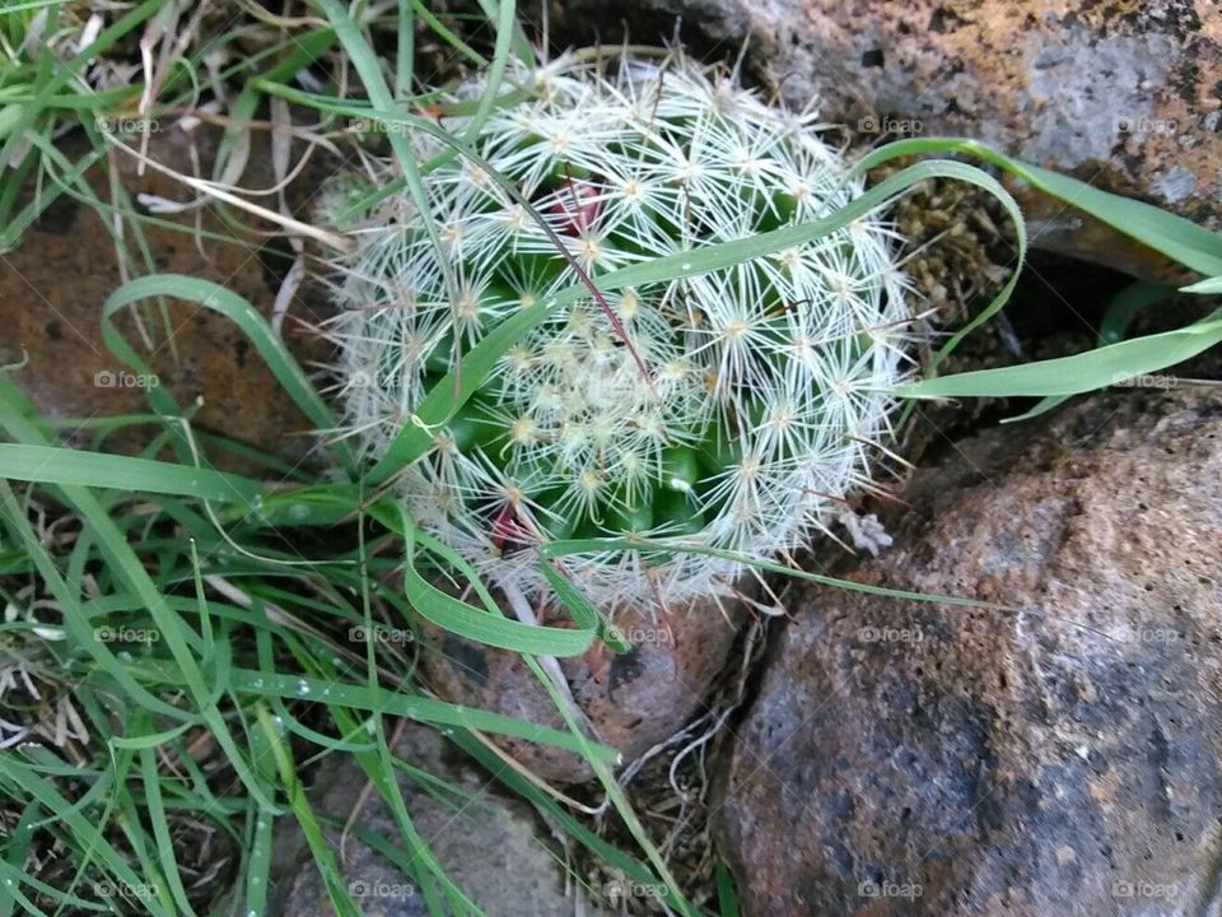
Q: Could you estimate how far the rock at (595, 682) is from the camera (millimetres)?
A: 219 millimetres
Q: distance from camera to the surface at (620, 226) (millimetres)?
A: 189 millimetres
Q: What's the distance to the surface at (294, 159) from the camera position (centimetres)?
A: 22.9 centimetres
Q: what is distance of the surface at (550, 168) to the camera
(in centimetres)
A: 19.0 centimetres
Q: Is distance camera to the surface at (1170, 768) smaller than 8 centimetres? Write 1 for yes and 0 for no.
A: 0
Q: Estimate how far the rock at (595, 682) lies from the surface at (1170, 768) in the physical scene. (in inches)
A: 3.0 inches
